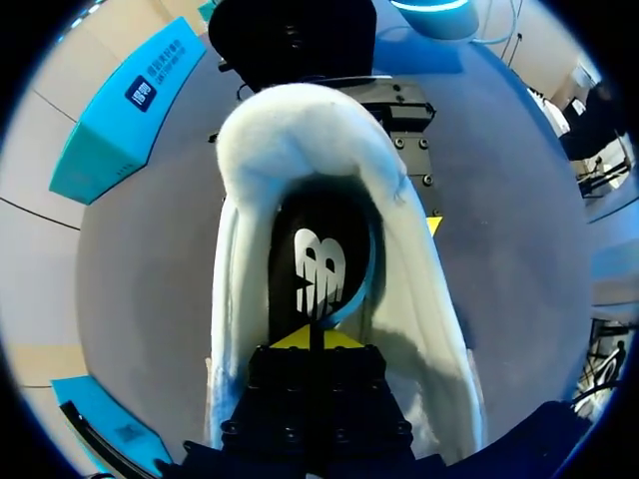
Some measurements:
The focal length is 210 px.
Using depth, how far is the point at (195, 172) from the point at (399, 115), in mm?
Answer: 205 mm
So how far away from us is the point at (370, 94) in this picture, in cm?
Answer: 7.8 cm
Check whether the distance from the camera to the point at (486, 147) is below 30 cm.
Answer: Yes
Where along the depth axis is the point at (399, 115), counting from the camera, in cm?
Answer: 8.0 cm
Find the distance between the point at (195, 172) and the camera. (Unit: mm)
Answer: 191 mm
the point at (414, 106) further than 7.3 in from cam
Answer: No
